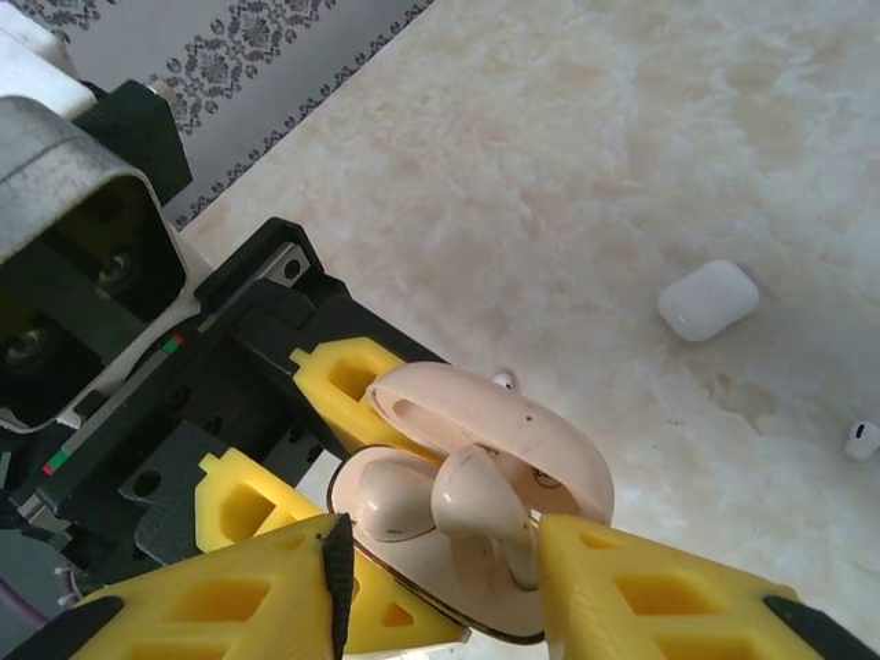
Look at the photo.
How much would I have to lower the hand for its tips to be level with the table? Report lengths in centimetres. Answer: 28.3
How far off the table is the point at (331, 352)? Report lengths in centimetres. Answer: 27.0
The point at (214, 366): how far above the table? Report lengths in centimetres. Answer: 27.4
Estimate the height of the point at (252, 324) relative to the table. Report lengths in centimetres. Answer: 27.5
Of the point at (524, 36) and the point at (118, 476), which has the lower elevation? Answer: point at (524, 36)
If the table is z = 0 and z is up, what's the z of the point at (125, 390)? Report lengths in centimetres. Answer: 28.4
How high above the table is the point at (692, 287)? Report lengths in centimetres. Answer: 1.9
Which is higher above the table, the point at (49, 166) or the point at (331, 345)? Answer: point at (49, 166)
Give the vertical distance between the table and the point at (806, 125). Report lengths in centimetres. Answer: 0.0
